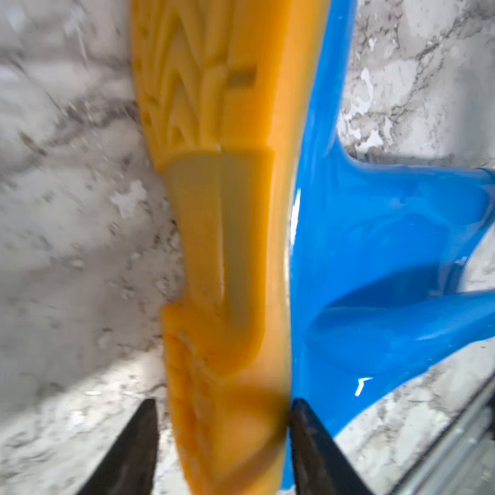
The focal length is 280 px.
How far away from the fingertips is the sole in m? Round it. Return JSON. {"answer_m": 0.10}
